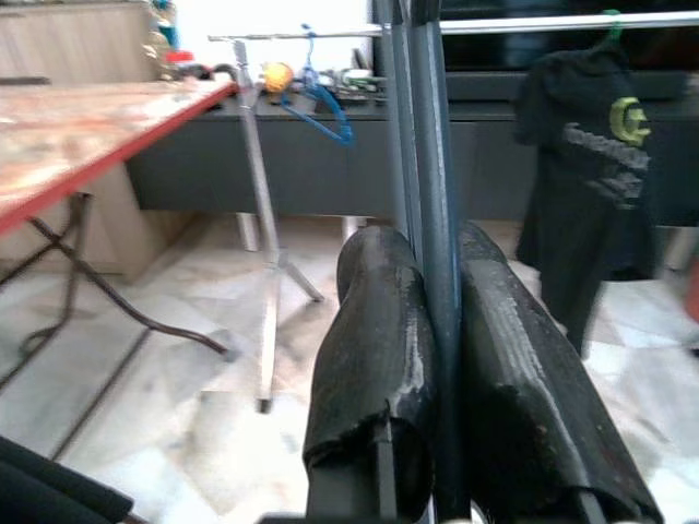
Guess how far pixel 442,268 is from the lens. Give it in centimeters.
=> ~7.0 cm.
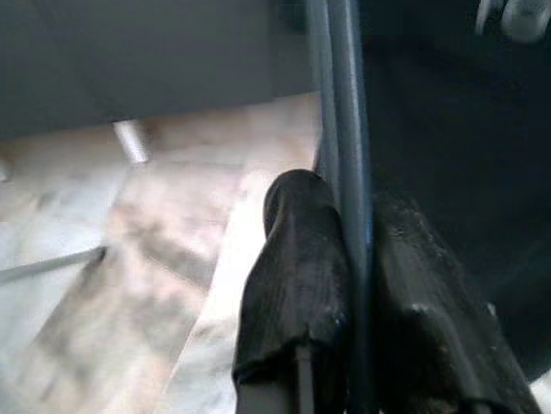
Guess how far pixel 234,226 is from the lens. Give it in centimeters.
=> ~92.6 cm.
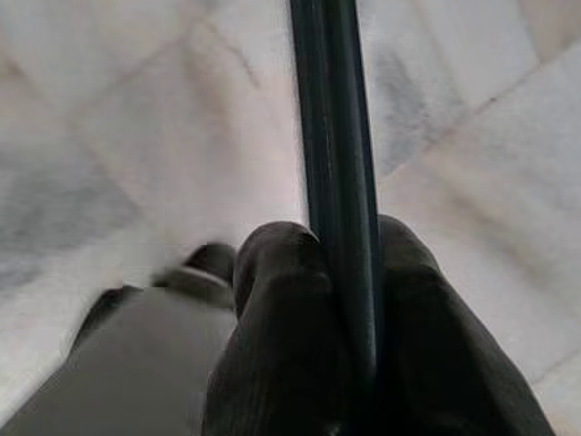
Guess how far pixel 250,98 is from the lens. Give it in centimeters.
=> ~62.2 cm.
